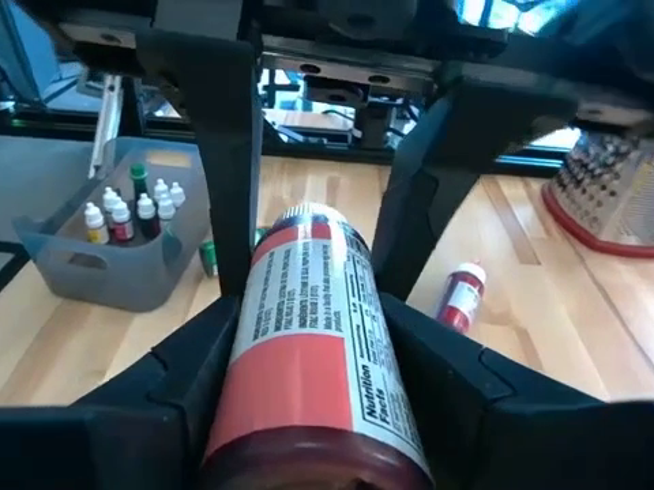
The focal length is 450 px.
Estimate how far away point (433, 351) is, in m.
0.074
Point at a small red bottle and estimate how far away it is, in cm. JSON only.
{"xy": [461, 294], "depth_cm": 38.3}
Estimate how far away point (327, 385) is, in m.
0.062
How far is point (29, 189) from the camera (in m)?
2.255
